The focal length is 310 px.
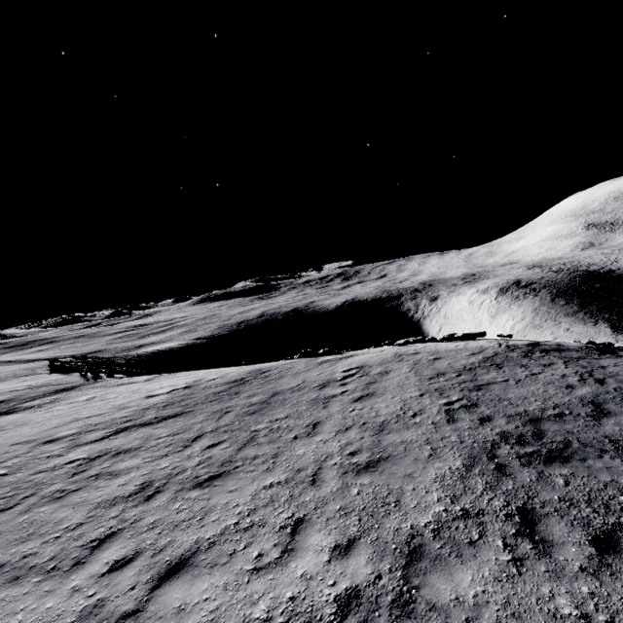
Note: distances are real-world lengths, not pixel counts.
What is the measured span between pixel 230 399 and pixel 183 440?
3.50m

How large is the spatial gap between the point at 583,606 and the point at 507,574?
0.84 metres

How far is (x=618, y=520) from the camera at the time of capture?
5258mm

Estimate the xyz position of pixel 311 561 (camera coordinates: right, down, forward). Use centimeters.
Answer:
(-1, 418, 522)

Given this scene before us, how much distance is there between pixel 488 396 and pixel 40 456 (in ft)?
52.3

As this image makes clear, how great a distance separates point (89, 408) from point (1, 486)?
282 inches

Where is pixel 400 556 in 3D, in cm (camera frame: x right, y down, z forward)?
(145, 398, 507)

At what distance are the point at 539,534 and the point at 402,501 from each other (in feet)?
7.33

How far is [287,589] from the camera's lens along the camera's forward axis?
15.7ft

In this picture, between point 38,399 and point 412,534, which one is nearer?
point 412,534

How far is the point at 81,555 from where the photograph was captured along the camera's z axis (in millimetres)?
6195

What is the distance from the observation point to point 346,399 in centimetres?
1176

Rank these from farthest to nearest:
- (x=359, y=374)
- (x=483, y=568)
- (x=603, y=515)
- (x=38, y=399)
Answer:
(x=38, y=399) → (x=359, y=374) → (x=603, y=515) → (x=483, y=568)

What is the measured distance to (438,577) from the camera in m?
4.64

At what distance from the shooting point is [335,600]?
14.9 feet

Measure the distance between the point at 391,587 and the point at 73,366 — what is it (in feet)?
126

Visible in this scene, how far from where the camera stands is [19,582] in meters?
5.78

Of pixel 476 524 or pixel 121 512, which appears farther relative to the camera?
pixel 121 512

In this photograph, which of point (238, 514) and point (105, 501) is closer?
point (238, 514)

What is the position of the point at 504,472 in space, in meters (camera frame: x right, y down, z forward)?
(4.15, 3.46, 6.68)

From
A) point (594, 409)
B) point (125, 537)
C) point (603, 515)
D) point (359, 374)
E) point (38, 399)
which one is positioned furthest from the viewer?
point (38, 399)

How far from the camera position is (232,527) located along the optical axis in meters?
6.27

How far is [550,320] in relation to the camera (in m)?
58.0
